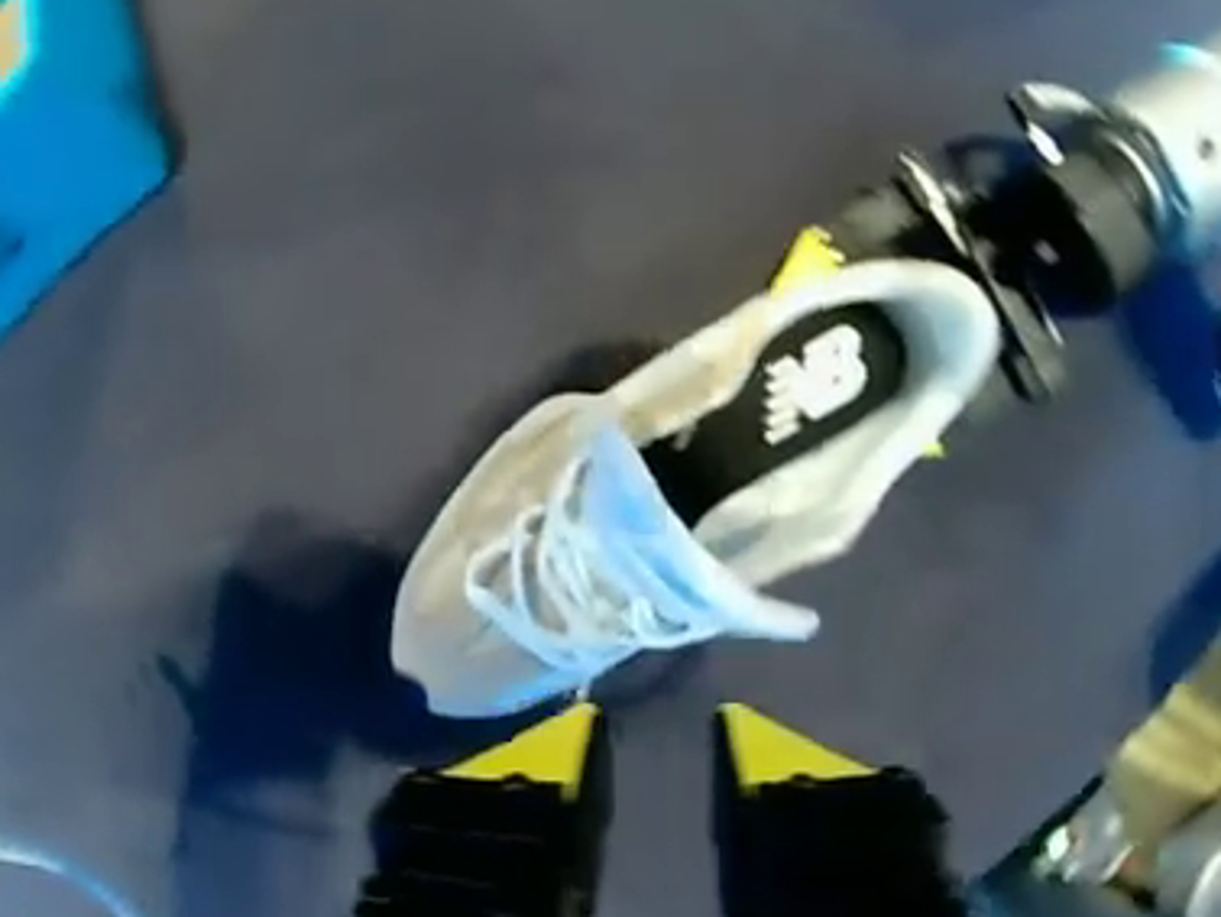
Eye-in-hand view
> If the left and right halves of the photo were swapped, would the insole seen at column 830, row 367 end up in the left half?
yes
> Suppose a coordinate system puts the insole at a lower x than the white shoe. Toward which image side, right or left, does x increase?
left
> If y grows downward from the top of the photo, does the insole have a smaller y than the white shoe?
yes
